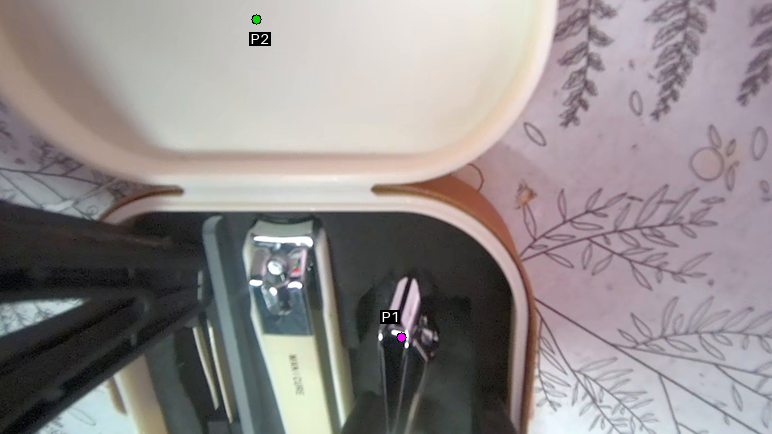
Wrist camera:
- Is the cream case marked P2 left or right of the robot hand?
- Left
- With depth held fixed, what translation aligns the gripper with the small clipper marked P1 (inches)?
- 0.2 inches to the left, then 0.9 inches up
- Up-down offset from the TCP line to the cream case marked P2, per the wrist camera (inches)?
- 3.4 inches up
